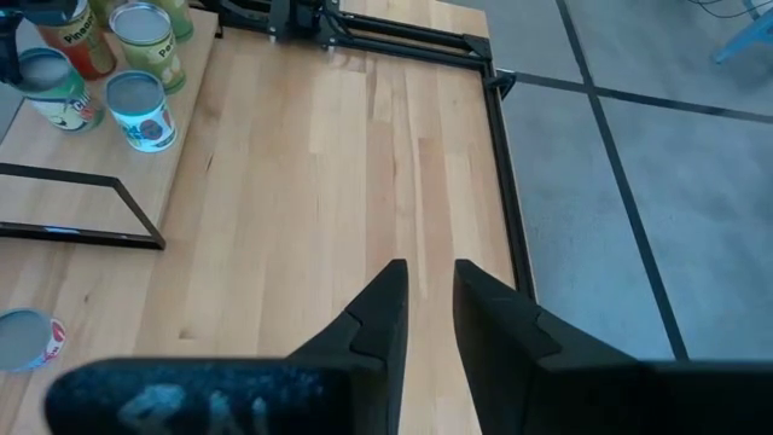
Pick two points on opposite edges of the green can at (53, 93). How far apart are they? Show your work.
True size ≈ 6.2 cm
Edge pixels: (38, 109), (76, 72)
Size in pixels = √((76 - 38)² + (109 - 72)²) = 53 px
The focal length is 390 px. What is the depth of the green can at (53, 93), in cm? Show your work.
Depth = focal length × true size / size in pixels = 390 × 6.2 / 53 = 45.6 cm
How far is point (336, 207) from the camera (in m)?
0.60
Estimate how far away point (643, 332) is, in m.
1.65
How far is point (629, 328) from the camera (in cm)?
163.9
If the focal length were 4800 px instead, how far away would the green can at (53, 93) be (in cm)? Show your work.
Depth = focal length × true size / size in pixels = 4800 × 6.2 / 53 = 561.5 cm
